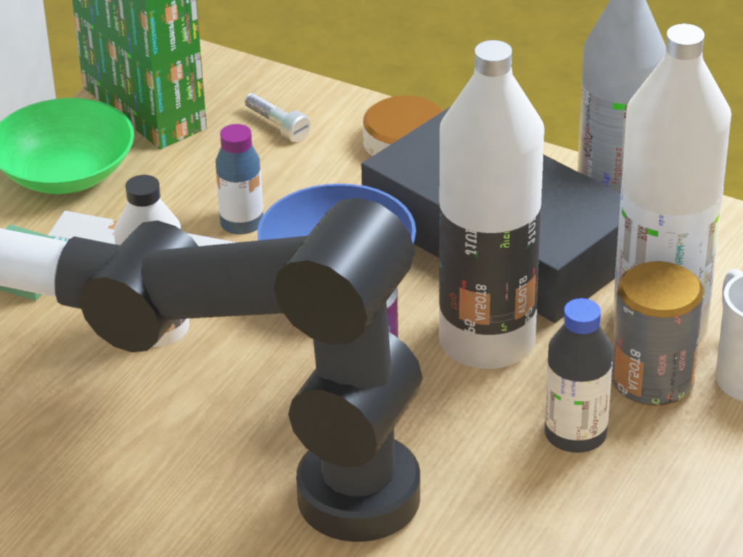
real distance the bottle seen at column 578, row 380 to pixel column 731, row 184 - 1.8 m.
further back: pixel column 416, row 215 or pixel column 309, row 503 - Pixel column 416, row 215.
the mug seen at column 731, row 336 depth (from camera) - 1.9 m.
